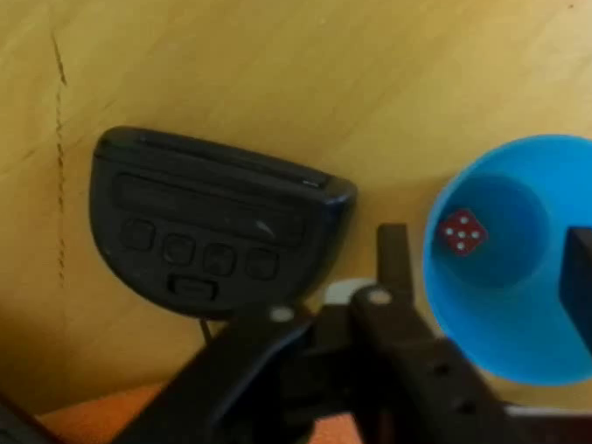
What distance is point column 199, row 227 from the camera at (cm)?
23.6 cm

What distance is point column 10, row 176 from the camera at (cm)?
28.3 cm

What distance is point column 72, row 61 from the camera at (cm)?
27.6 cm

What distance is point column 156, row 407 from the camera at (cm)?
9.7 cm

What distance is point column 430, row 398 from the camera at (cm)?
8.9 cm

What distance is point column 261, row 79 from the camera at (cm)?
27.0 cm

